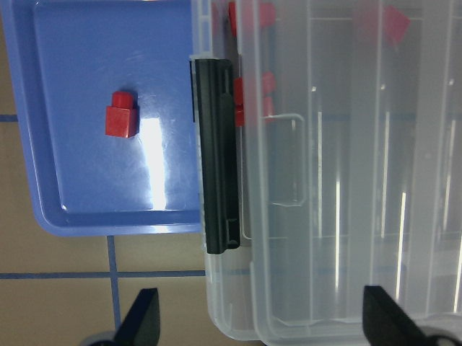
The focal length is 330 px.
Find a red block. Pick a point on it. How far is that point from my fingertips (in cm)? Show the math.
Where the fingertips would meet: pixel (258, 294), depth ≈ 16.0 cm
Red block: pixel (120, 114), depth ≈ 43.1 cm
Forward = object depth - fingertip depth = 43.1 - 16.0 = 27.1 cm
Right of the fingertips ≈ -15.6 cm
Down from the fingertips ≈ -13.4 cm
Total distance = √(forward² + right² + down²) = √(27.1² + (-15.6)² + (-13.4)²) = 34.0 cm
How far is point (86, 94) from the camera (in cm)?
45.3
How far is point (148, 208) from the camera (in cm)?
49.2
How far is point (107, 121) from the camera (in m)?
0.431
